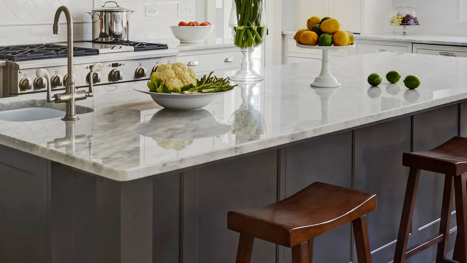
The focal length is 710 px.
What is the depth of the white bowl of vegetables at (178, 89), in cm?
241.4
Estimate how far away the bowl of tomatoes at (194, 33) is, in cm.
562.9
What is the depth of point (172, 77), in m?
2.43
